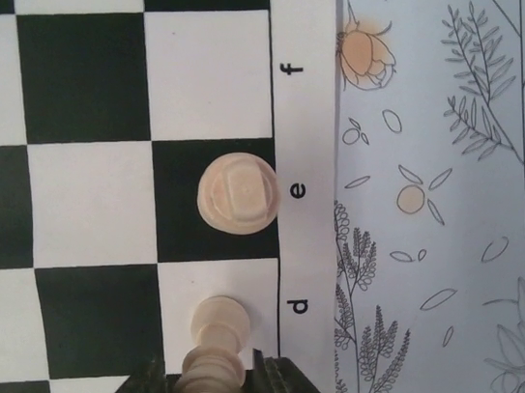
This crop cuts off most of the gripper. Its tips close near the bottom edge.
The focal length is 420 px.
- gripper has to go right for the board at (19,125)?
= no
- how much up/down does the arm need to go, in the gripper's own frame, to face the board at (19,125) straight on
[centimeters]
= 4.9 up
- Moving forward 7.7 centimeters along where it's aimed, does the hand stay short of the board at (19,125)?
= no
